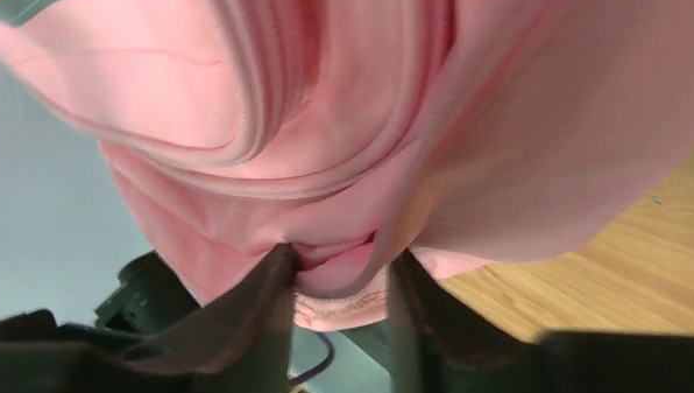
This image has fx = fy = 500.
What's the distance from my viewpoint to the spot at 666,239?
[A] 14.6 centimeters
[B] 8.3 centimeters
A
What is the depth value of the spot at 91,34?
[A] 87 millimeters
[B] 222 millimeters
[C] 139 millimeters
C
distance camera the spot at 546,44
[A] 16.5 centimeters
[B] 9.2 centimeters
B
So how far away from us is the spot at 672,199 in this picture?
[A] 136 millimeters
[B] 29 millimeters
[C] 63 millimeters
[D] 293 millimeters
A
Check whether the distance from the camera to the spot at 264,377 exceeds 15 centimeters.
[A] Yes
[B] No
B
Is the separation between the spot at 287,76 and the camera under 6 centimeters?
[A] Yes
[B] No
B
